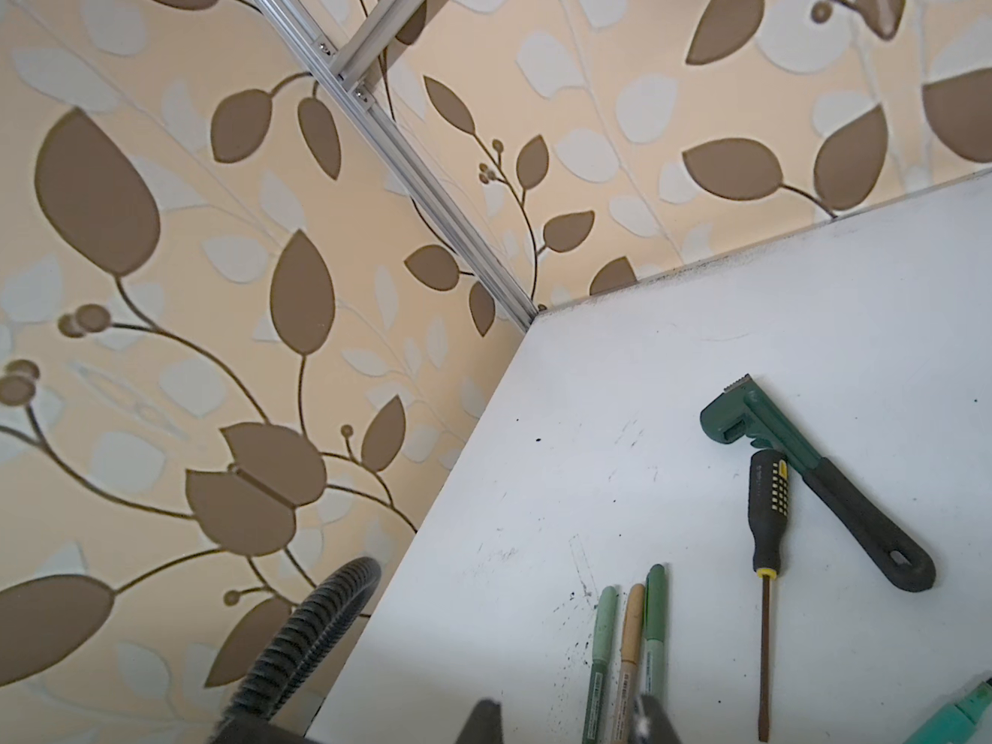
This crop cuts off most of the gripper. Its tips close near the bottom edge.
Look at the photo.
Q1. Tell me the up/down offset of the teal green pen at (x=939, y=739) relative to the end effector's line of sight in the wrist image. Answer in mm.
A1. Down by 152mm

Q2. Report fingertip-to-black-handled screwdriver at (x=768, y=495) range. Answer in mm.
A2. 314mm

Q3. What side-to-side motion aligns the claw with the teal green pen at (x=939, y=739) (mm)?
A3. Right by 188mm

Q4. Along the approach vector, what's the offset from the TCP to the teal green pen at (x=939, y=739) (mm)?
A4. 97mm

